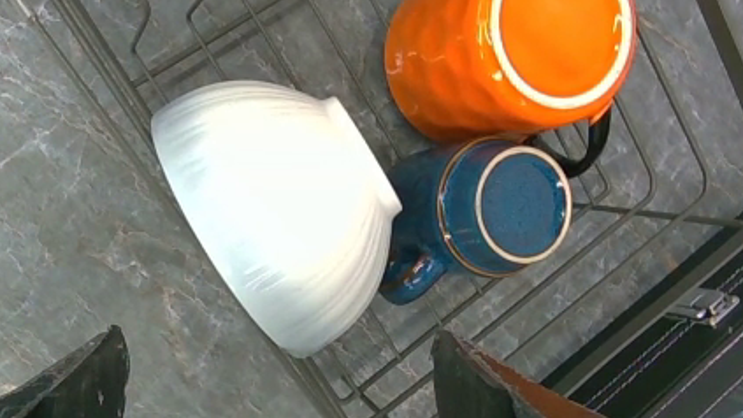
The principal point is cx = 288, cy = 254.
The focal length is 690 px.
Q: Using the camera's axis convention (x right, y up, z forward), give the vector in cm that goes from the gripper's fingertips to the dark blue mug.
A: [8.4, 4.3, 13.8]
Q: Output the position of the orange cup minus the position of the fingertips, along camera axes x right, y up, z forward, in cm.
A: [9.5, 10.8, 13.2]
